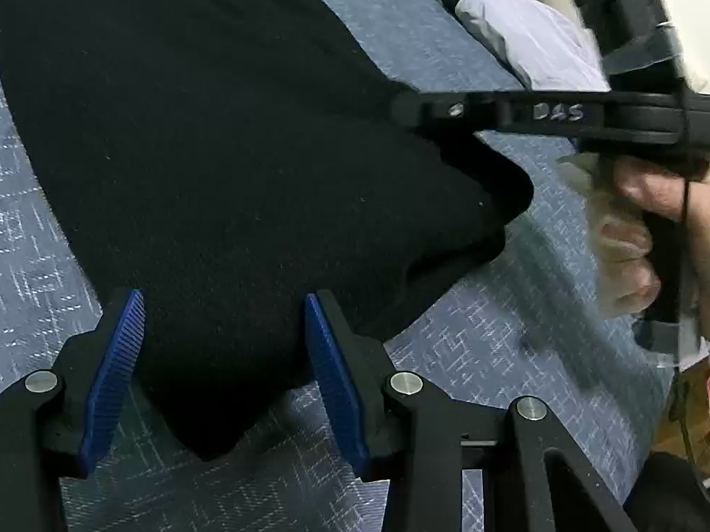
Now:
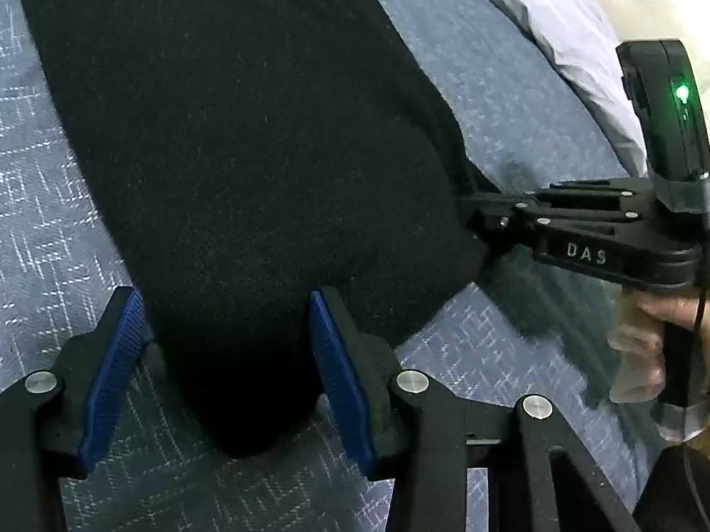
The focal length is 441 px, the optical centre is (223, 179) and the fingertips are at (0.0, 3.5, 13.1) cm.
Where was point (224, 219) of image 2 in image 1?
[208, 239]
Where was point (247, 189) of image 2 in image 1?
[229, 214]
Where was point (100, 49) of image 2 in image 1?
[74, 106]
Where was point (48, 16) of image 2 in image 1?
[19, 76]
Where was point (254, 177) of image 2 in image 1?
[235, 203]
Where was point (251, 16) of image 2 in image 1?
[225, 68]
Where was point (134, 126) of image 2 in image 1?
[112, 177]
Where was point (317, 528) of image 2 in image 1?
out of view
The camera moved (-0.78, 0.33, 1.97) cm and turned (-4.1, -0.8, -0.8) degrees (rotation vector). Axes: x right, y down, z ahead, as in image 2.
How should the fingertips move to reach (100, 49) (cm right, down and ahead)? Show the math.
Same point in image 1: (74, 106)
Lens distortion: too large to triangulate
Depth by eye ≈ 16.3 cm
Right of the camera ≈ -4.8 cm
Down from the camera ≈ -5.1 cm
Offset = (right, down, depth) − fingertips = (-4.8, -5.1, 16.3) − (0.0, 3.5, 13.1) = (-4.8, -8.6, 3.2) cm
Between the fingers? no
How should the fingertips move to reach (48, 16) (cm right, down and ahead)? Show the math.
Same point in image 1: (19, 76)
Lens distortion: too large to triangulate
Depth by eye ≈ 17.0 cm
Right of the camera ≈ -7.5 cm
Down from the camera ≈ -7.0 cm
Offset = (right, down, depth) − fingertips = (-7.5, -7.0, 17.0) − (0.0, 3.5, 13.1) = (-7.5, -10.5, 3.9) cm
Between the fingers? no
